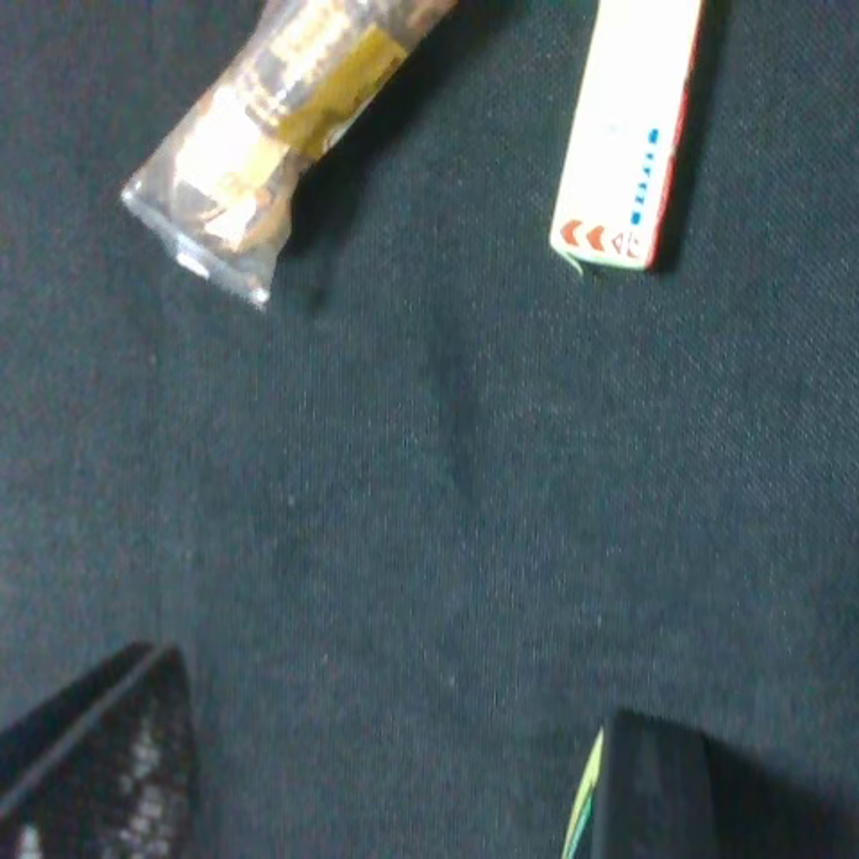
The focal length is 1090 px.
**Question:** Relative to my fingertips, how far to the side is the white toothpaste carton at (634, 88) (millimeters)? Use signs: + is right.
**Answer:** +21

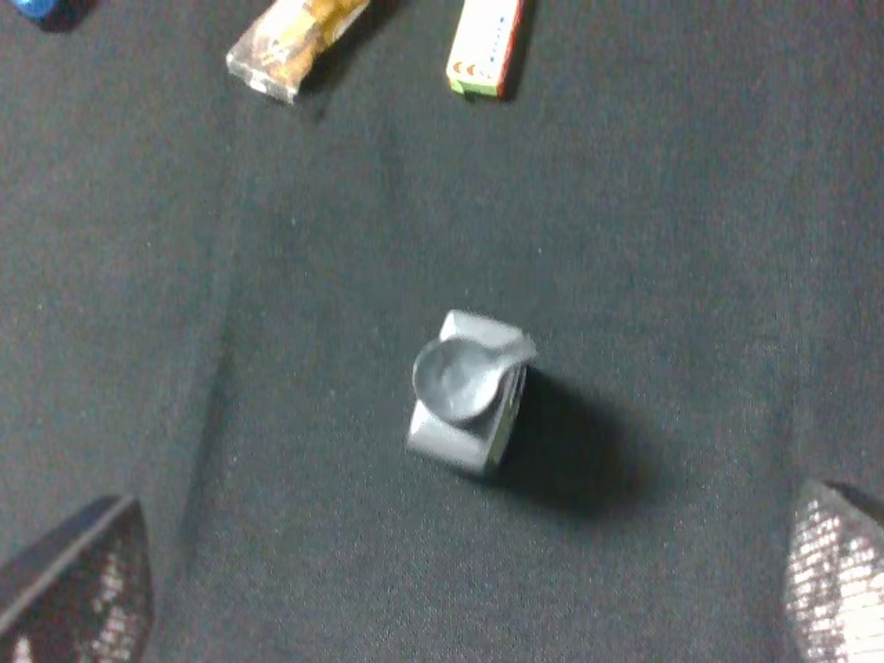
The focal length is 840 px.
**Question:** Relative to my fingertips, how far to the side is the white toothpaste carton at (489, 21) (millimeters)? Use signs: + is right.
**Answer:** +34

